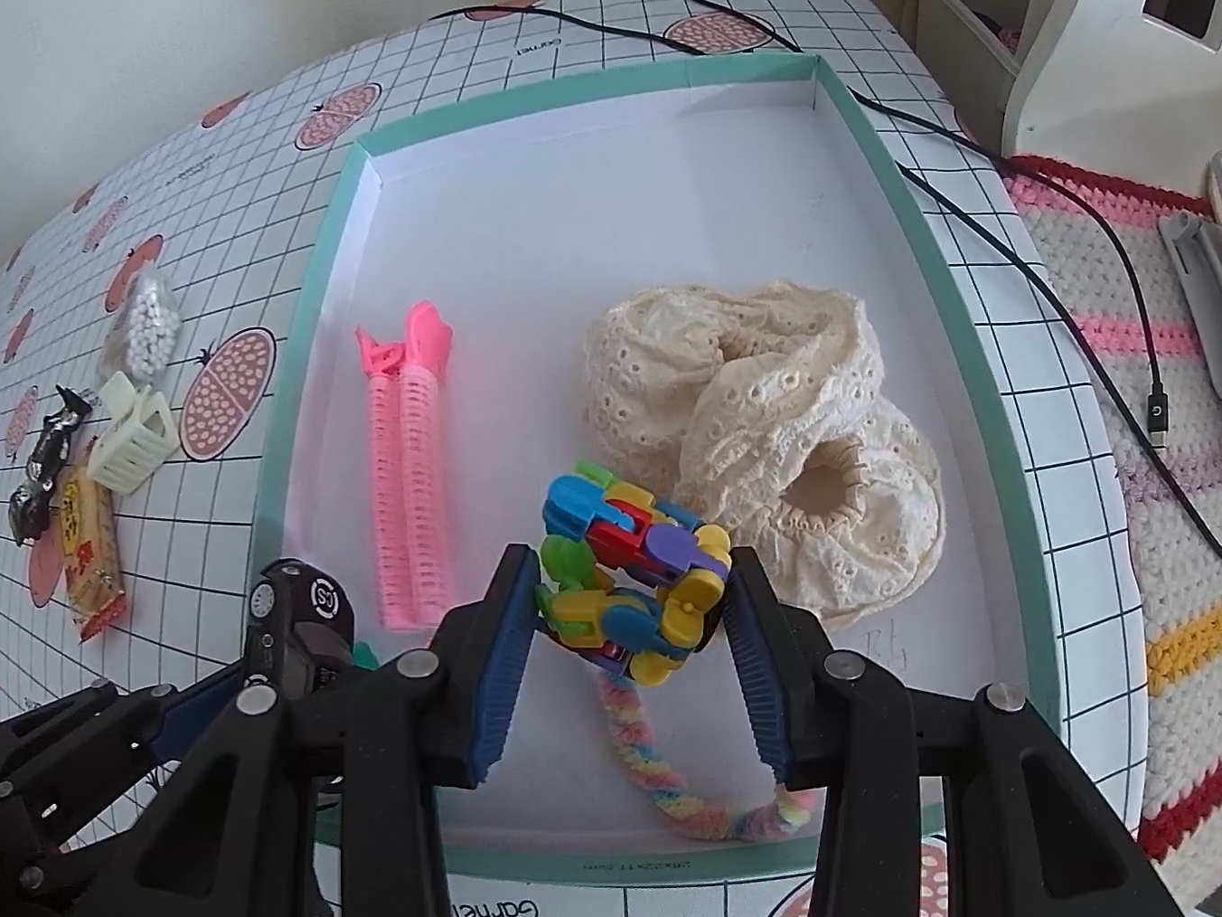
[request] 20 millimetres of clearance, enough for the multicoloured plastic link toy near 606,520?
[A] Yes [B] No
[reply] [B] No
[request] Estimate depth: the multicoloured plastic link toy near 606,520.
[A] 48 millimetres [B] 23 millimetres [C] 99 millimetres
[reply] [C] 99 millimetres
